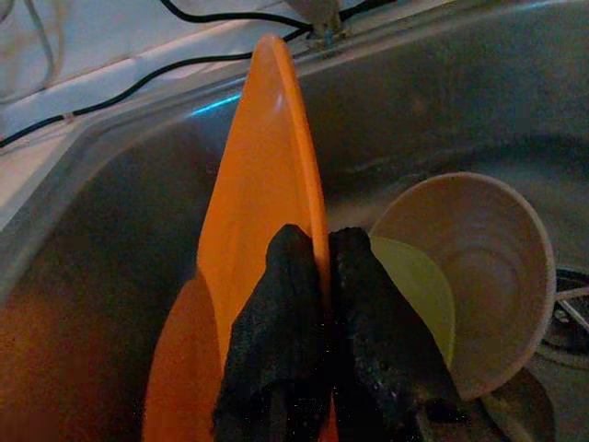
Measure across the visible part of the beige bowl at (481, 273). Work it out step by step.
True size: about 14.7 cm
Edge pixels: (429, 179), (528, 358)
Apparent size = sqrt((528 - 429)^2 + (358 - 179)^2) = 205 px
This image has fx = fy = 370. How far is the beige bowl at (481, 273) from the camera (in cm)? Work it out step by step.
Distance = focal length * true size / apparent size = 370 * 14.7 / 205 = 26.5 cm
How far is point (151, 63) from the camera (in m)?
0.402
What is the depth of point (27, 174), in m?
0.345
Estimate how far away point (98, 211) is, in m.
0.293
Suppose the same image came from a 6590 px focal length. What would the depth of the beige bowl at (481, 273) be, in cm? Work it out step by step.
Distance = focal length * true size / apparent size = 6590 * 14.7 / 205 = 472.6 cm
